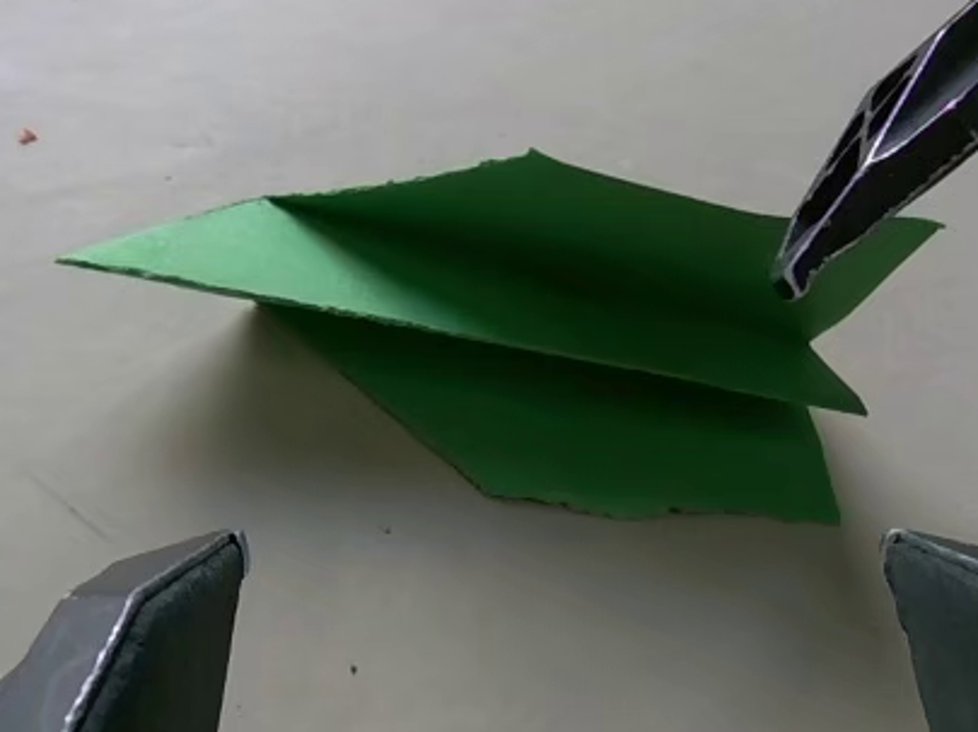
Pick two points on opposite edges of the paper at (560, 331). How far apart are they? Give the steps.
Actual size ≈ 15.4 cm
Endpoints: (87, 248), (844, 382)
Size in the image = √((844 - 87)² + (382 - 248)²) = 769 px
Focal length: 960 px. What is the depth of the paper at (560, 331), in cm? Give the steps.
Distance from the camera = focal length × actual size / size in the image = 960 × 15.4 / 769 = 19.2 cm
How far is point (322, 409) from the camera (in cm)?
17.8
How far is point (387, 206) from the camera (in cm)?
17.8
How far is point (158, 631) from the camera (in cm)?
7.5
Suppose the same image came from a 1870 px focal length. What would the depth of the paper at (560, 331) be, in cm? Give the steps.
Distance from the camera = focal length × actual size / size in the image = 1870 × 15.4 / 769 = 37.4 cm
